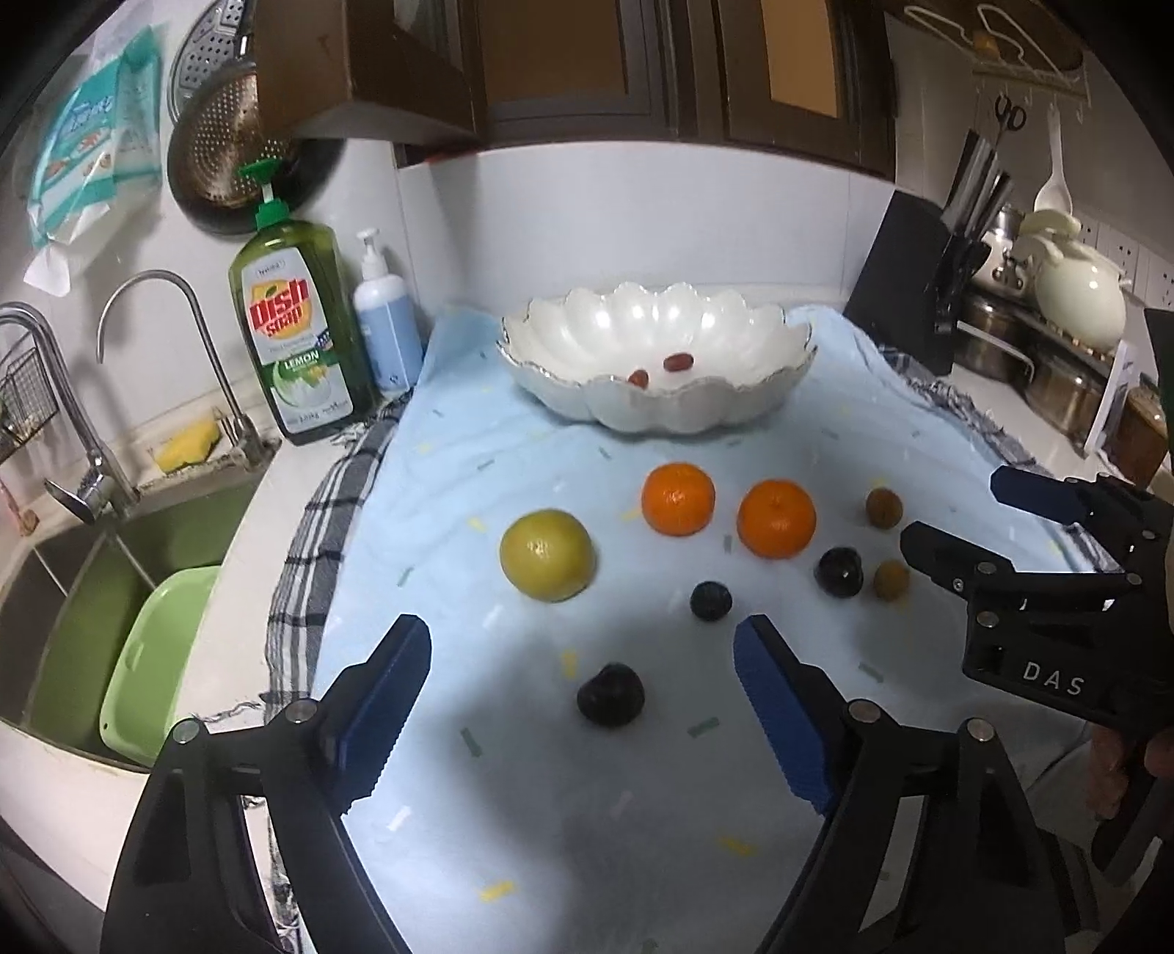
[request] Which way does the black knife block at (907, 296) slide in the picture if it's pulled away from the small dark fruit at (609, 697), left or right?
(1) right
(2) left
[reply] 1
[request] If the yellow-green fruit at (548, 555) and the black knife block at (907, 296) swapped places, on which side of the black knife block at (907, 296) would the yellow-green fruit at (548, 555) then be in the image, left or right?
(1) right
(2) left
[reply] 1
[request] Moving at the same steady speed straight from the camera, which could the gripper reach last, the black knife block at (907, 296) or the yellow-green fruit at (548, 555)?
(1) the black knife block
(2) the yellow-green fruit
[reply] 1
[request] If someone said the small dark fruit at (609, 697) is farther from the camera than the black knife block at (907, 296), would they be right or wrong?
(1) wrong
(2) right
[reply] 1
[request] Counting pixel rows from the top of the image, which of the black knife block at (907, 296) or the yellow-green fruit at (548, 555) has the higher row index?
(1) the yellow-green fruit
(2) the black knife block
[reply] 1
